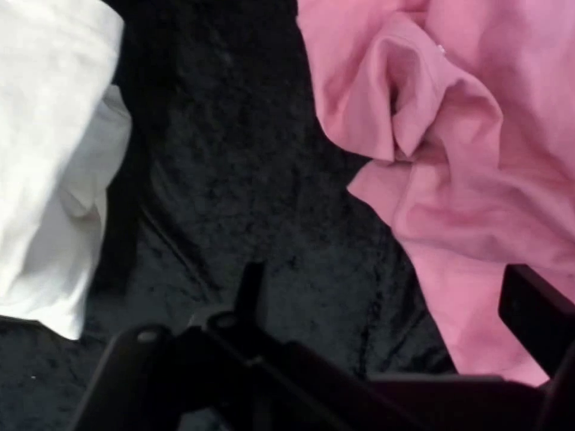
1. Give me the difference in range between the point at (x=188, y=25) and the point at (x=513, y=151), the first being farther. Use centimetres.
4.2 cm.
2. please estimate depth for the point at (x=418, y=299)
Use centimetres.
30.1 cm.
3. Can you tell how far the point at (x=514, y=203) is from the camera in centimetres?
22.4 cm.
